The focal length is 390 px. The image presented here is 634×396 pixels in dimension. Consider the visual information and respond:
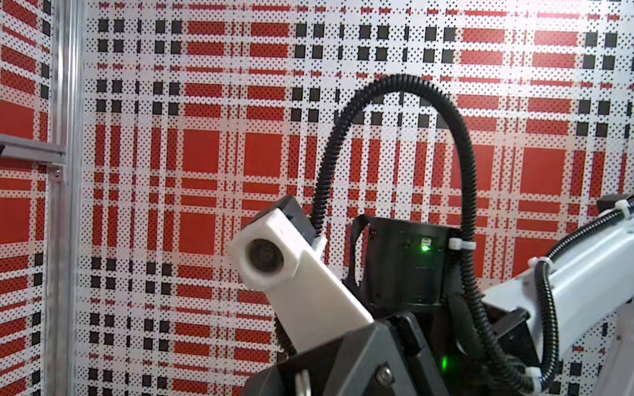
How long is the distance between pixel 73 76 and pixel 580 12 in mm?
871

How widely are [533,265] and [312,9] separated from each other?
53.7cm

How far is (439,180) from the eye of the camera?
68.0 cm

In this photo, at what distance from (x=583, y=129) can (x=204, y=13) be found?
0.670 m

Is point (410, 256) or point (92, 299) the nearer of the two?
point (410, 256)

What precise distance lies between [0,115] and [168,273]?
0.345 m

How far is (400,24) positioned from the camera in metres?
0.688

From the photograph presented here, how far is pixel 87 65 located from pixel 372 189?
1.848 ft

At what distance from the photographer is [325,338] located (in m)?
0.228

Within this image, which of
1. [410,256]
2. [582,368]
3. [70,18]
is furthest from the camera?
[70,18]

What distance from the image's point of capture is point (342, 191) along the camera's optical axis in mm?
692

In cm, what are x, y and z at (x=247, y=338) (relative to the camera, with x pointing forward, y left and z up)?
(70.5, 12.7, -24.3)

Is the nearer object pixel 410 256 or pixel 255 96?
pixel 410 256

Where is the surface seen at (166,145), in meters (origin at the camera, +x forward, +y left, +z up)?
(0.719, 0.274, 0.086)

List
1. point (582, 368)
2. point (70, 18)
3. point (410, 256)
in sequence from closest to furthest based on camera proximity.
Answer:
point (410, 256) → point (582, 368) → point (70, 18)

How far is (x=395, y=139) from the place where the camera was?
0.686 m

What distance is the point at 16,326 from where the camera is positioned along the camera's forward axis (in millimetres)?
645

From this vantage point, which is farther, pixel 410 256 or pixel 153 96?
pixel 153 96

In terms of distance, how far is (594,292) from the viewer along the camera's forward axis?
323 millimetres

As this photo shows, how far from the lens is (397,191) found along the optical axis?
2.247ft

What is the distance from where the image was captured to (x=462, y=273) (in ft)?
0.893

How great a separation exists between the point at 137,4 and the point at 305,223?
26.71 inches

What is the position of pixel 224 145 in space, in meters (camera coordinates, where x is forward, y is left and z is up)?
(0.710, 0.166, 0.085)
